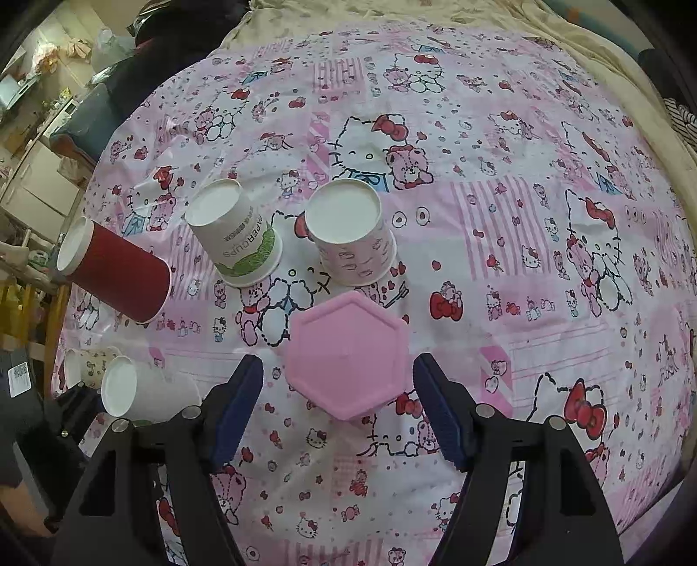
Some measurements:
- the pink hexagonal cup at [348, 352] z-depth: 9.6 cm
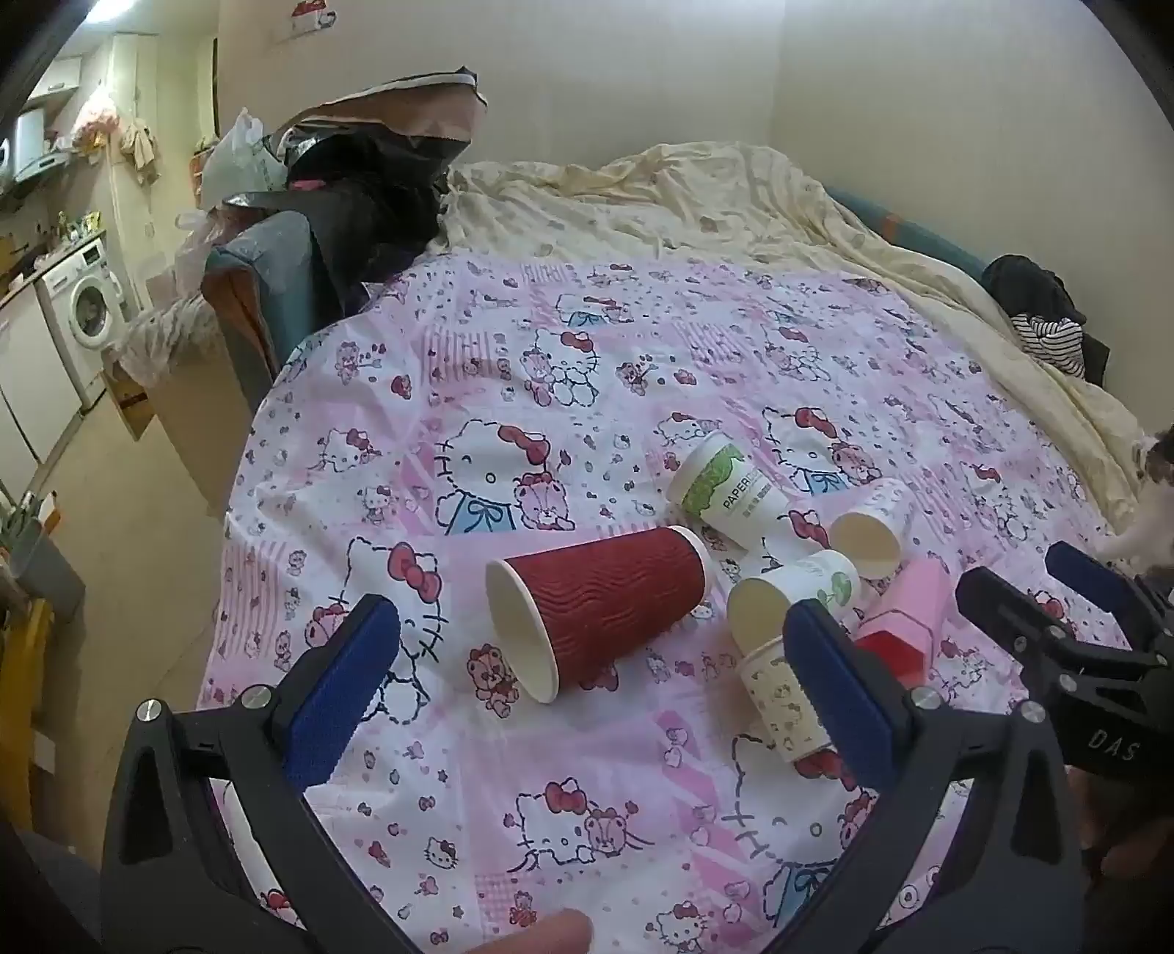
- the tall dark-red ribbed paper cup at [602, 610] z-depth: 22.5 cm
